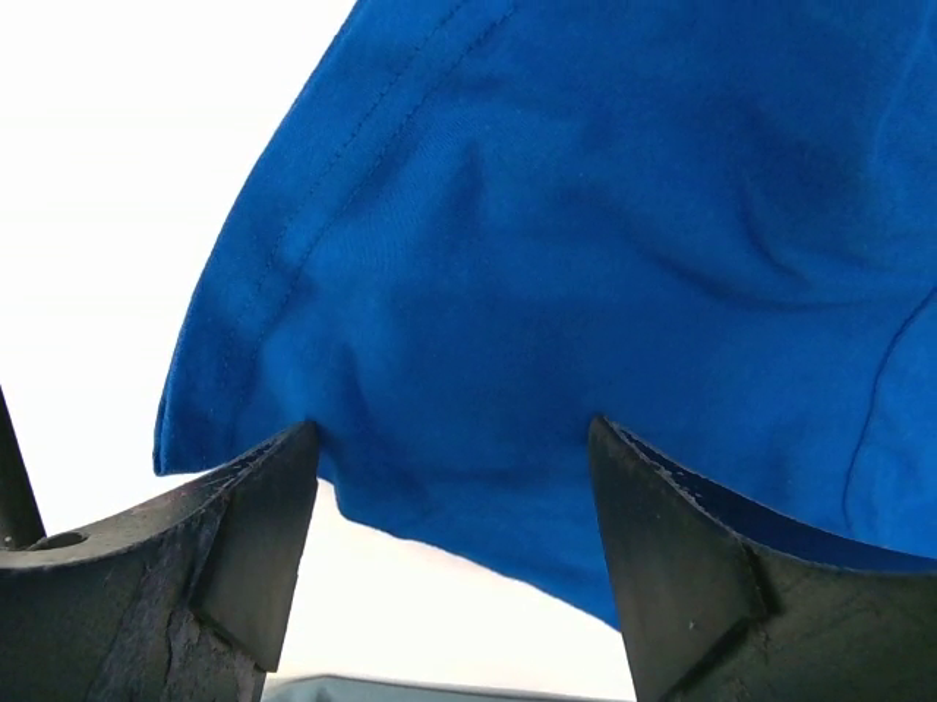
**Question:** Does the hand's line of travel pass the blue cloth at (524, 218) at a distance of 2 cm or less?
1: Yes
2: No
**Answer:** 2

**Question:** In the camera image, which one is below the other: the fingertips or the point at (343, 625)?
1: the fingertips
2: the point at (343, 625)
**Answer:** 2

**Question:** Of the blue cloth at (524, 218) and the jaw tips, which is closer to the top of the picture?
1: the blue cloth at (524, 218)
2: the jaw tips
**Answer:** 1

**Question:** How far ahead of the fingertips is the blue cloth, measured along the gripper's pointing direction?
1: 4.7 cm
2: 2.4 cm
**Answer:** 2

